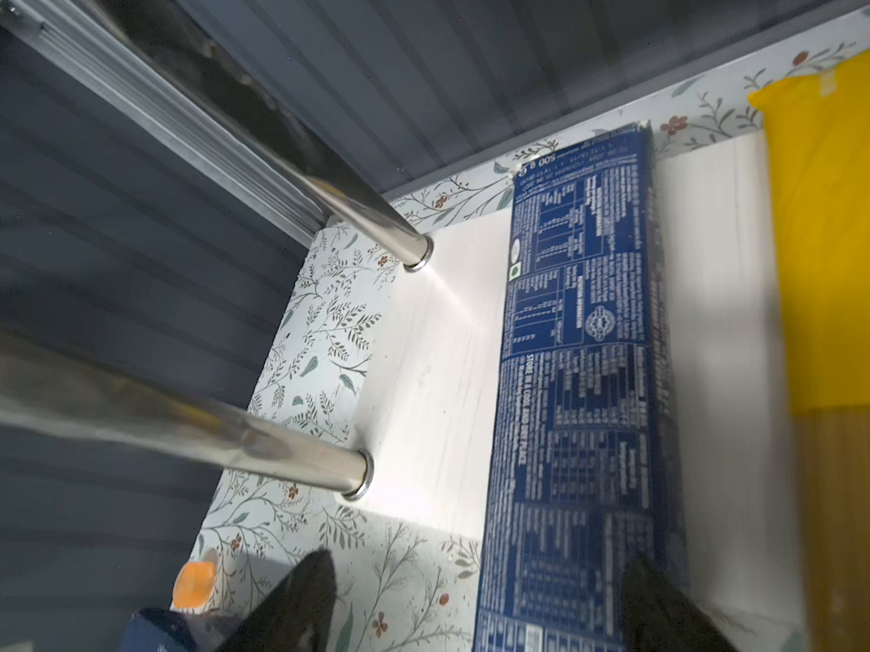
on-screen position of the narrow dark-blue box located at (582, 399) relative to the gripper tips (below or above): above
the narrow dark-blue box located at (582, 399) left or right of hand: right
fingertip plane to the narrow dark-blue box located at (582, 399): 2.8 in
